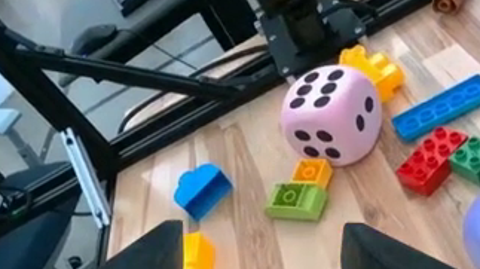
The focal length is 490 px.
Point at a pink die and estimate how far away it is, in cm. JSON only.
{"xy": [332, 103], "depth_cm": 46.9}
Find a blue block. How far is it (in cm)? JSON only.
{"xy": [471, 94], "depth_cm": 46.6}
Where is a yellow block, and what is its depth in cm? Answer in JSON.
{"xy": [196, 245], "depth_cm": 49.9}
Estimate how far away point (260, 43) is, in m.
0.789
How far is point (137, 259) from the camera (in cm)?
8.3
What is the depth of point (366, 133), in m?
0.489
